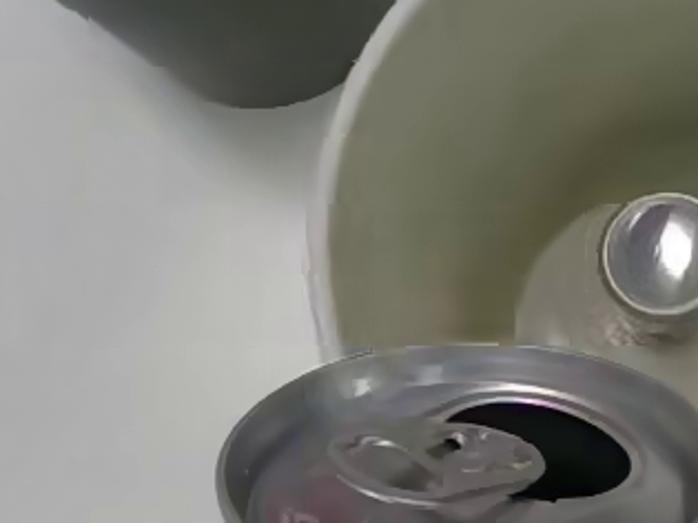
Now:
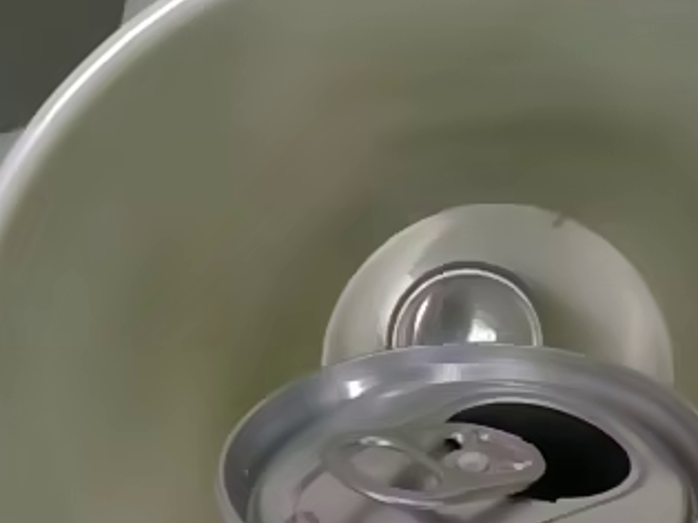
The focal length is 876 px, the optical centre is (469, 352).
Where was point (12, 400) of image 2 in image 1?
[369, 166]
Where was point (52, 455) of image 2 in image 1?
[378, 224]
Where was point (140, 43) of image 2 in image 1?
out of view
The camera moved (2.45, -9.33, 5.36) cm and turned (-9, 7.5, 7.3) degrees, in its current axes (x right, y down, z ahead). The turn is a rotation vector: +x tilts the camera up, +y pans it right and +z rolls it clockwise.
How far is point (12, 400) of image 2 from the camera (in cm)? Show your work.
Same point in image 1: (369, 166)
Lens distortion: small
Corrected for the turn = (369, 166) rotated by (9, -7.5, -7.3) degrees = (209, 32)
Shift in y = 32 - 400 = -368 px
Pixels from centre = 32 - 352 = -320 px
Depth = (focal length * move down - pixels from centre * move ahead) / shift = (876 * (-9.33) - (-320) * 5.36) / (-368) = (-8173.08 - (-1715.2)) / (-368) = -6457.88 / (-368) = 17.5 cm
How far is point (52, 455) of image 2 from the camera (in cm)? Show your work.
Same point in image 1: (378, 224)
Lens distortion: small
Corrected for the turn = (378, 224) rotated by (9, -7.5, -7.3) degrees = (229, 95)
Shift in y = 95 - 455 = -360 px
Pixels from centre = 95 - 352 = -257 px
Depth = (focal length * move down - pixels from centre * move ahead) / shift = (876 * (-9.33) - (-257) * 5.36) / (-360) = (-8173.08 - (-1377.52)) / (-360) = -6795.56 / (-360) = 18.9 cm
